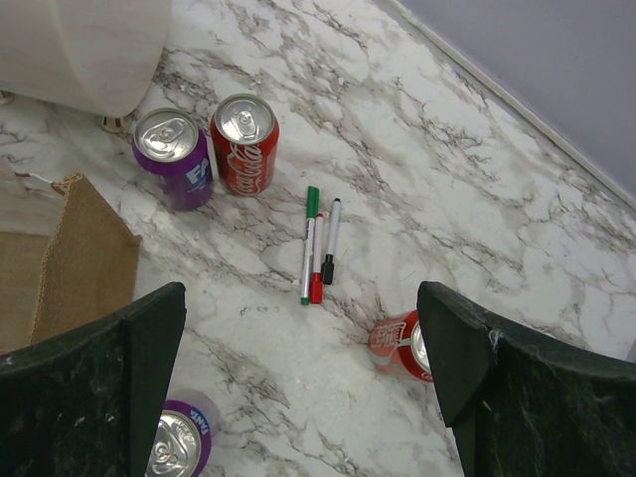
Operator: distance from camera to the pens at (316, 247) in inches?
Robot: roughly 17.6 inches
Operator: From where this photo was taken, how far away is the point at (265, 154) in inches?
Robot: roughly 14.6 inches
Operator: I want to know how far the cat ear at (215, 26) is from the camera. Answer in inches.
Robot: no cat ear in view
